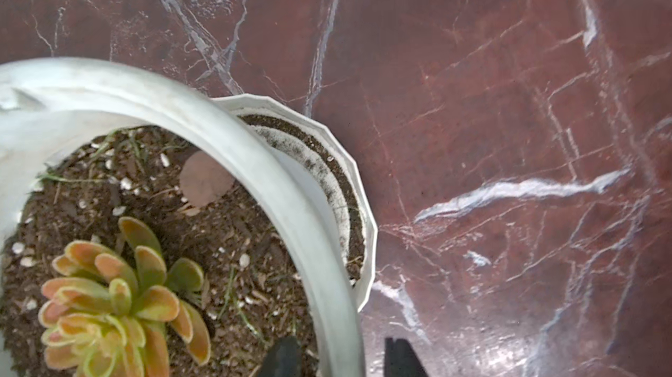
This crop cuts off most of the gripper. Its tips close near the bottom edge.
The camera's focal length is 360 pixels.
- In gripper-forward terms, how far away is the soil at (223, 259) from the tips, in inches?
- 1.6 inches
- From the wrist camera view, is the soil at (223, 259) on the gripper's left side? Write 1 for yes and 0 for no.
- 1
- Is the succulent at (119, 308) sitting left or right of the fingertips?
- left
